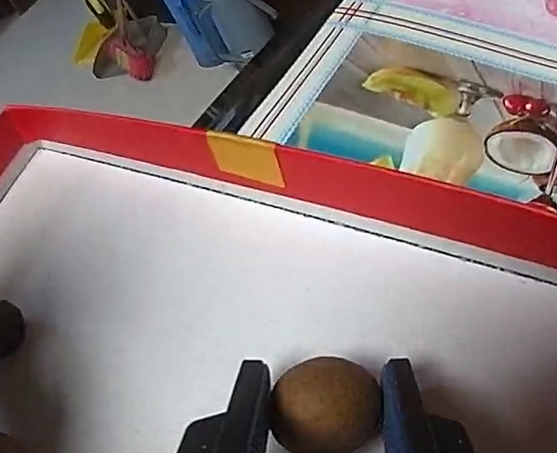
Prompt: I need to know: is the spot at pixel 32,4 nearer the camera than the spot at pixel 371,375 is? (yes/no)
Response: No

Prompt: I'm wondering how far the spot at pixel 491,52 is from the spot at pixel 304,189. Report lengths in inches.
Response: 4.1 in

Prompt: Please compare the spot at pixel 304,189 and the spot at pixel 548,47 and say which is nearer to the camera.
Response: The spot at pixel 304,189

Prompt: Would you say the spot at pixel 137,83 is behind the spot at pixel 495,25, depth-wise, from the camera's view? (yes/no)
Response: Yes

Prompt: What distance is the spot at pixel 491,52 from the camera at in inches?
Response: 7.4 in

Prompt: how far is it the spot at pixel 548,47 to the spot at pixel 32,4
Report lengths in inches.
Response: 145.2 in

